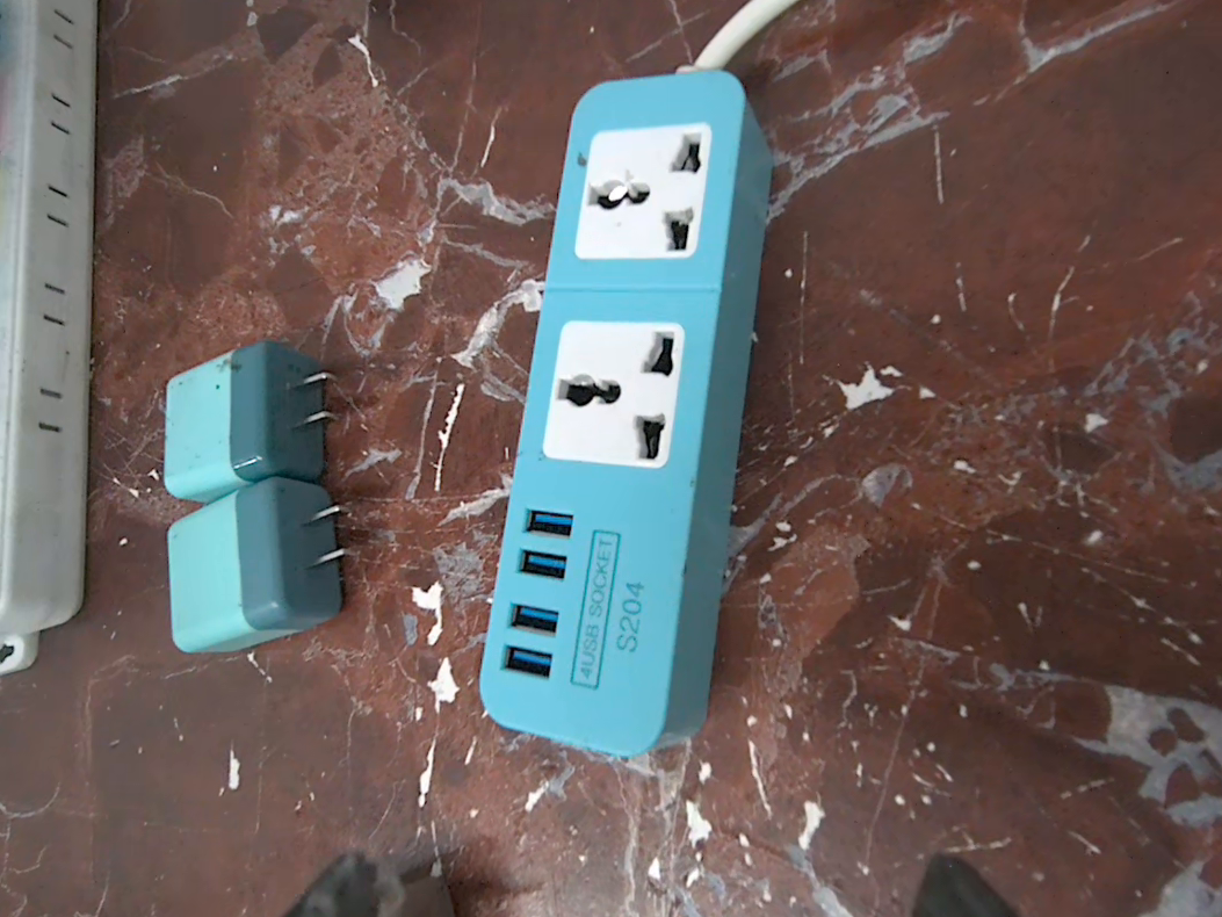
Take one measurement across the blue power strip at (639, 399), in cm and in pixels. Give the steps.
Physical size ≈ 15.8 cm
Edges: (584, 748), (692, 74)
Size in pixels = √((692 - 584)² + (748 - 74)²) = 683 px
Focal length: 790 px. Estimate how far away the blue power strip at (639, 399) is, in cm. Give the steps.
Distance = focal length · physical size / size in pixels = 790 · 15.8 / 683 = 18.3 cm
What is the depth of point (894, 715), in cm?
18.6
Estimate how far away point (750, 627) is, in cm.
20.2
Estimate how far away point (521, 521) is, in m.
0.198
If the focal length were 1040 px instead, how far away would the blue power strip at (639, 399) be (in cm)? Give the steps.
Distance = focal length · physical size / size in pixels = 1040 · 15.8 / 683 = 24.1 cm
